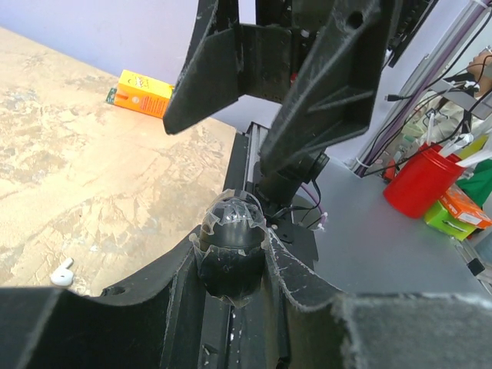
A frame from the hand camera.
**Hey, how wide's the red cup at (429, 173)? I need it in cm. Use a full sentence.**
The estimated width of the red cup at (429, 173) is 10.0 cm.

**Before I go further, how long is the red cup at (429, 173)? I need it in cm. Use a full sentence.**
Along its longest axis, the red cup at (429, 173) measures 15.0 cm.

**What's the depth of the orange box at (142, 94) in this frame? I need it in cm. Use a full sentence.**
The range from the camera to the orange box at (142, 94) is 55.5 cm.

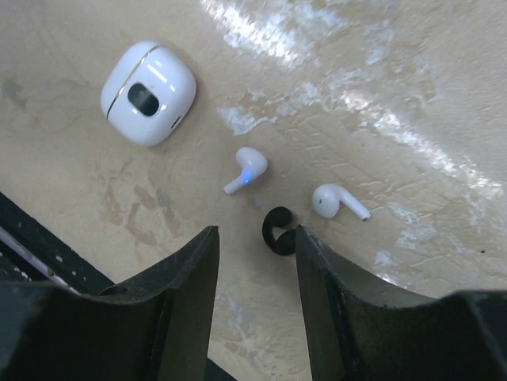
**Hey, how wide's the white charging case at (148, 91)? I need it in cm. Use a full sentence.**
The estimated width of the white charging case at (148, 91) is 4.4 cm.

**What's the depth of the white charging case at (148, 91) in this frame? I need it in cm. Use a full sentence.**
The range from the camera to the white charging case at (148, 91) is 16.2 cm.

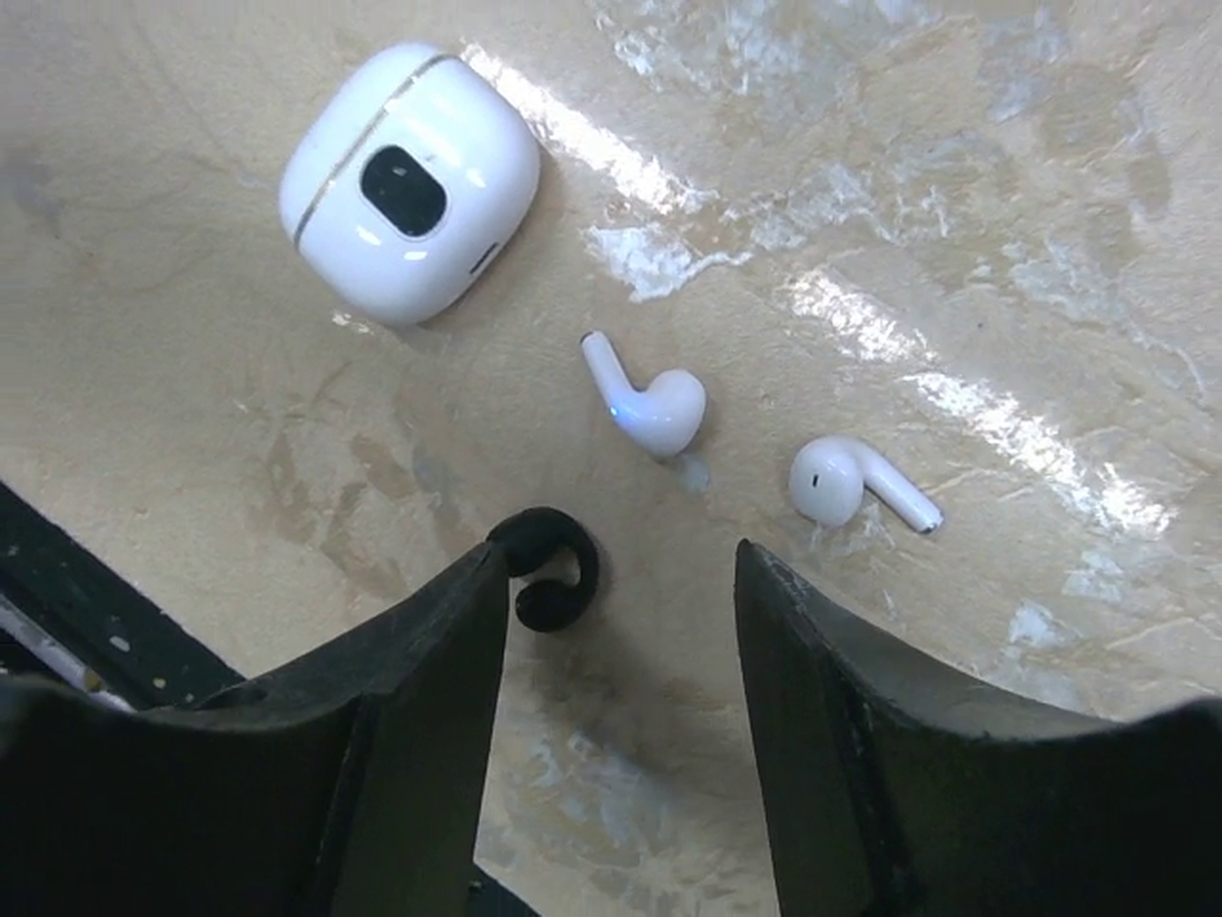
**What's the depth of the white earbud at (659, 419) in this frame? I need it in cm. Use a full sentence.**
The range from the camera to the white earbud at (659, 419) is 15.2 cm.

